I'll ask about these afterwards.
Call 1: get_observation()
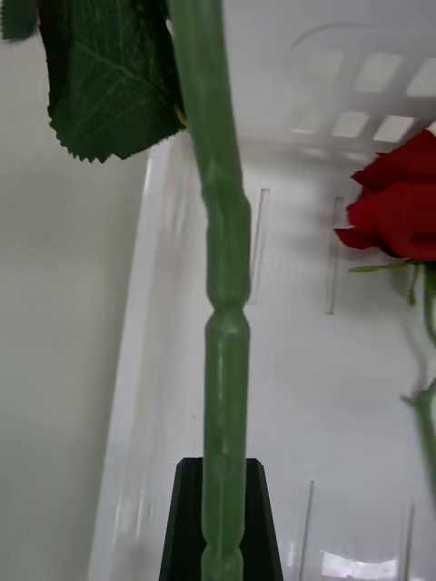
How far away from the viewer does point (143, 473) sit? 22.3 cm
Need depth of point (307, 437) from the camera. 21.8 cm
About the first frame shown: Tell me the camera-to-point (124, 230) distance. 23.7 cm
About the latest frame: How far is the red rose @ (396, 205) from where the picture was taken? 20.3 cm
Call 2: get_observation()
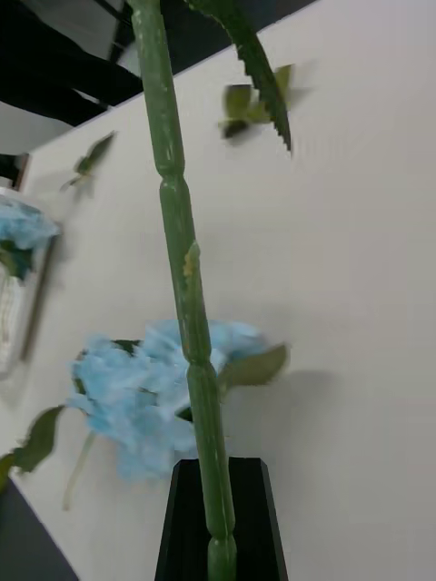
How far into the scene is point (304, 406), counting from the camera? 29.7 cm
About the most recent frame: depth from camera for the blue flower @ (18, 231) 65.9 cm
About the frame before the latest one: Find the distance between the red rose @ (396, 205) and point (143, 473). 22.2 cm
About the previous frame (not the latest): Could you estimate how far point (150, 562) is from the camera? 21.7 cm
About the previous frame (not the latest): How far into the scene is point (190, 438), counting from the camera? 22.2 cm
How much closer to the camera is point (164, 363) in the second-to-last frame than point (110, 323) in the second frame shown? 29.5 cm
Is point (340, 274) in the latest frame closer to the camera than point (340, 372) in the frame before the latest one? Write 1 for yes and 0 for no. 0
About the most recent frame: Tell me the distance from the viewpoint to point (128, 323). 49.3 cm
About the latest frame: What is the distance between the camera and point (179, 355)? 31.5 cm
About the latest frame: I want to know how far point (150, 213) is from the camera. 50.6 cm
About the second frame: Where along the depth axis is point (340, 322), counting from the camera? 28.9 cm
